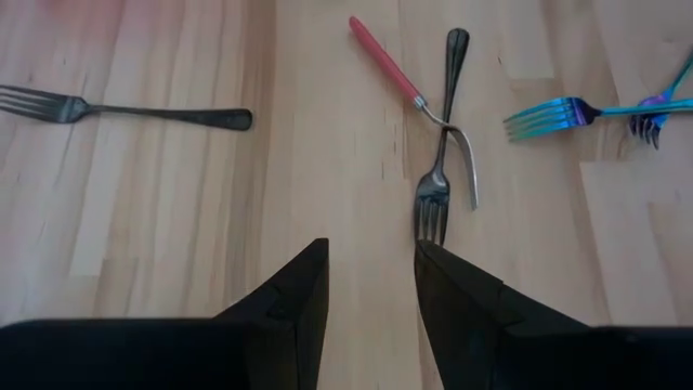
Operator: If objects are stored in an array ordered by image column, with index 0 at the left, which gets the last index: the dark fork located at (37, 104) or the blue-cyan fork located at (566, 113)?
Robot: the blue-cyan fork
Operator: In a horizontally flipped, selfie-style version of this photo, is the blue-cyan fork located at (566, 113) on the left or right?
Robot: left
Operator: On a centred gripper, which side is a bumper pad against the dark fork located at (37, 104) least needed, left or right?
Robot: right
